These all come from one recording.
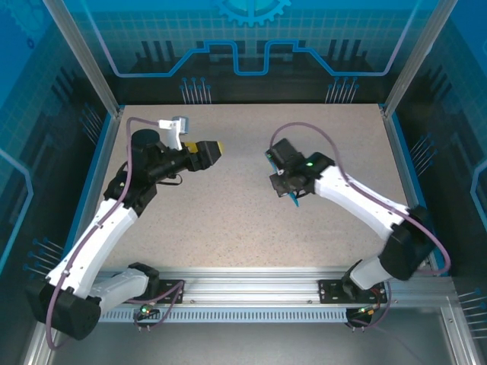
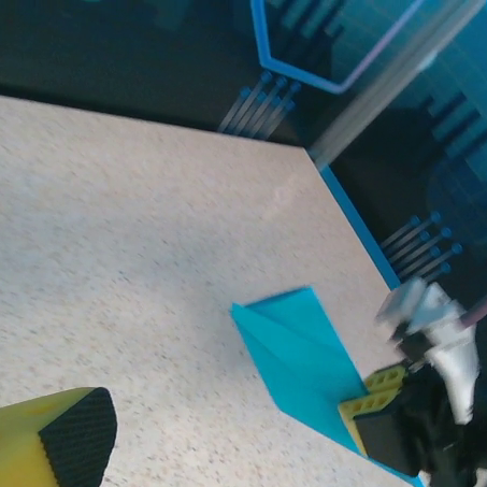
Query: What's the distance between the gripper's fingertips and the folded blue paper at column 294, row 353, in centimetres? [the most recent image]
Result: 25.5
